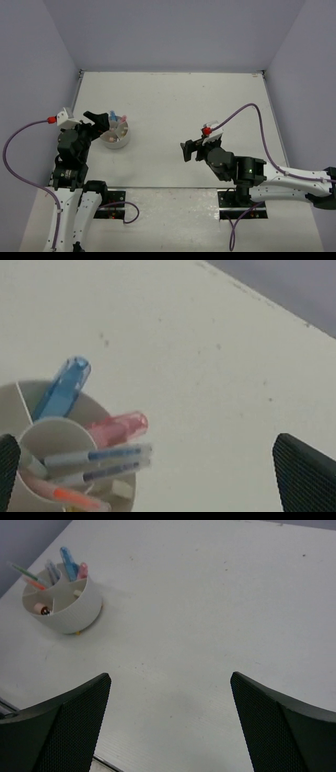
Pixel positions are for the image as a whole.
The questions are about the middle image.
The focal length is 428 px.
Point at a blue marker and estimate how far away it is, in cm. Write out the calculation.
Location: (61, 386)
Endpoints: (52, 385), (75, 400)
Apparent size = sqrt((75 - 52)**2 + (400 - 385)**2) = 27 px
Physical size ~ 2.3 cm
Depth = focal length * physical size / apparent size = 428 * 2.3 / 27 = 36.5 cm
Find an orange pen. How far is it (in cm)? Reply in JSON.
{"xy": [64, 496], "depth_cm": 28.5}
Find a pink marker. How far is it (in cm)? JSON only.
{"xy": [116, 425], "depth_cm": 35.4}
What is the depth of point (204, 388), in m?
0.567
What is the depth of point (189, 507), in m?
0.477
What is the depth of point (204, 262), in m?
0.687
